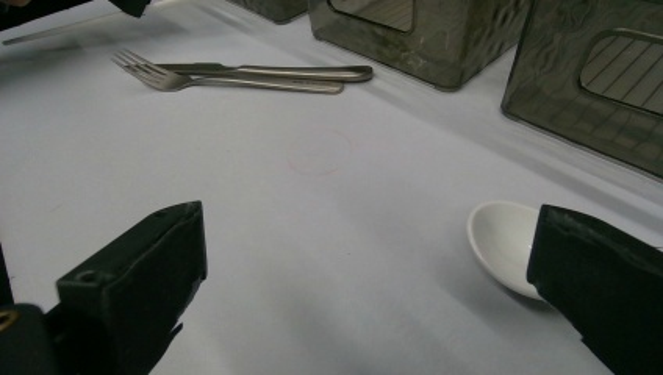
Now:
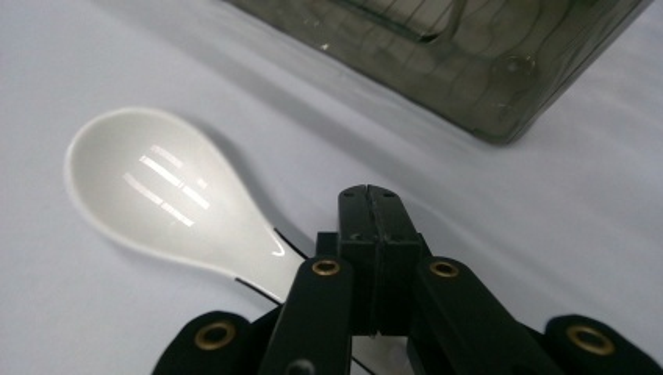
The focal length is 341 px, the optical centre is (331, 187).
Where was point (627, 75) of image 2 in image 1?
out of view
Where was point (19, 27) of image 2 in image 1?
[361, 124]
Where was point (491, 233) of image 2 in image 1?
out of view
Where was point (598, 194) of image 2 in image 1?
out of view
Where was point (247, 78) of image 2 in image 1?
[561, 175]
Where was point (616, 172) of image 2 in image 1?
out of view
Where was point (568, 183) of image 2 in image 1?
out of view
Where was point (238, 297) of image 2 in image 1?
hidden
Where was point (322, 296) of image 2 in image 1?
on the gripper
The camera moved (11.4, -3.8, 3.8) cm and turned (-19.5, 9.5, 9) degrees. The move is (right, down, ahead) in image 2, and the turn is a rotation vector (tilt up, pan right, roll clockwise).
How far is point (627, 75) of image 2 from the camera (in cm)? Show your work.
Match in image 1: out of view, so can't triangulate
Depth ≈ 12.3 cm
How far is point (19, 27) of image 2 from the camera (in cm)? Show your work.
Match in image 1: (361, 124)
Lens distortion: small
With the camera's turn undone = (361, 124) rotated by (19.5, -9.5, -9) degrees = (282, -10)
Shift in x = 282 - 19 = 263 px
Pixels from centre = 282 - 331 = -49 px
Depth = (focal length · move right - pixels from centre · move ahead) / shift = (341 · 11.4 - (-49) · 3.8) / 263 = (3887.4 - (-186.2)) / 263 = 4073.6 / 263 = 15.5 cm
